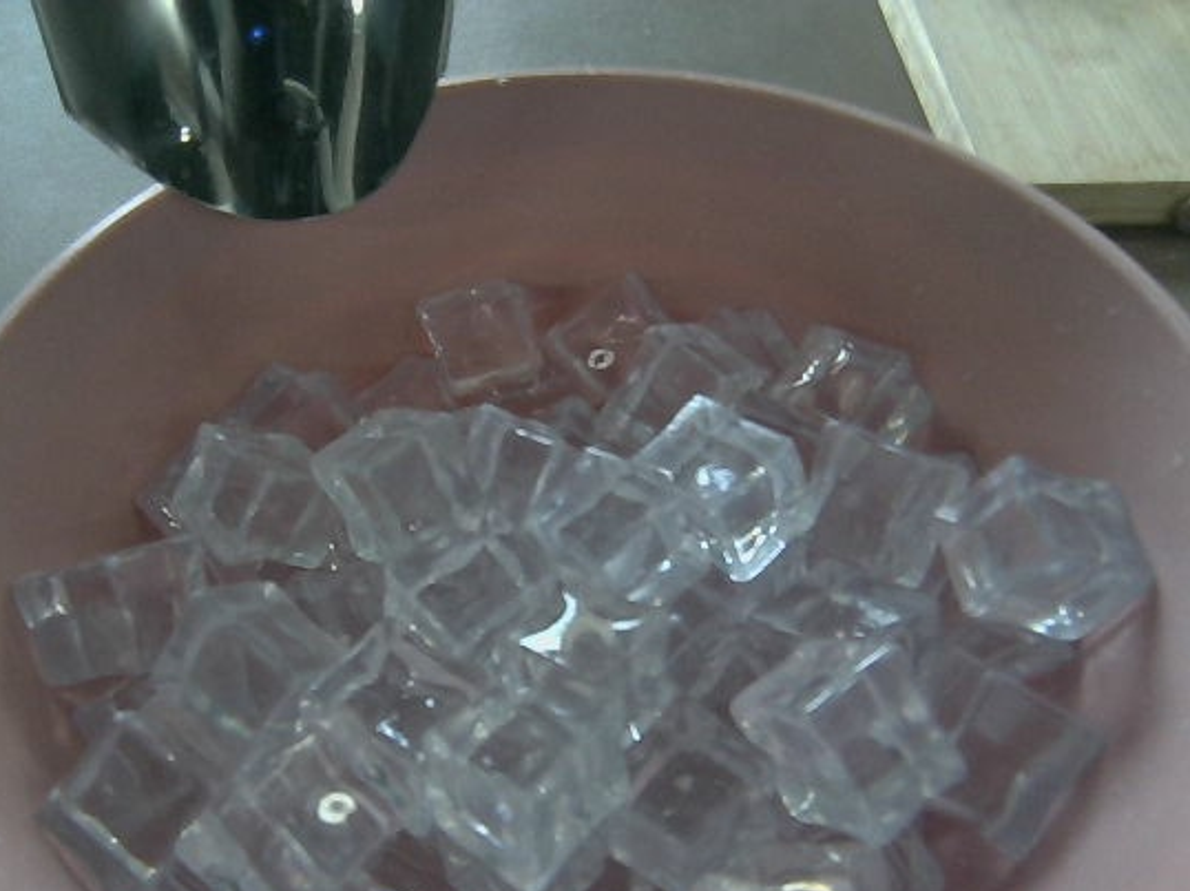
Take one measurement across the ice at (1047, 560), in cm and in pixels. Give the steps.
Physical span ≈ 2.9 cm
Edge pixels: (1028, 629), (1072, 476)
Span in pixels = √((1072 - 1028)² + (629 - 476)²) = 159 px
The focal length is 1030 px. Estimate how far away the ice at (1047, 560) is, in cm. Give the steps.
Depth = focal length × physical span / span in pixels = 1030 × 2.9 / 159 = 18.8 cm
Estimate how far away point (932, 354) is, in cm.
21.4
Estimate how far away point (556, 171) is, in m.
0.228
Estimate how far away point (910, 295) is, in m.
0.212
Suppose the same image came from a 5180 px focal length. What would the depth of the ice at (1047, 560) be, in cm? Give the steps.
Depth = focal length × physical span / span in pixels = 5180 × 2.9 / 159 = 94.5 cm
